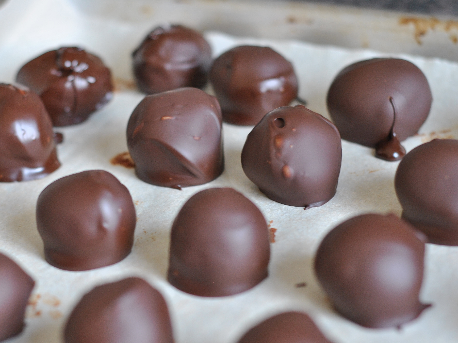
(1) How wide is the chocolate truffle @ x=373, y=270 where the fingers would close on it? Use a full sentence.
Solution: The true width of the chocolate truffle @ x=373, y=270 is 1.2 inches.
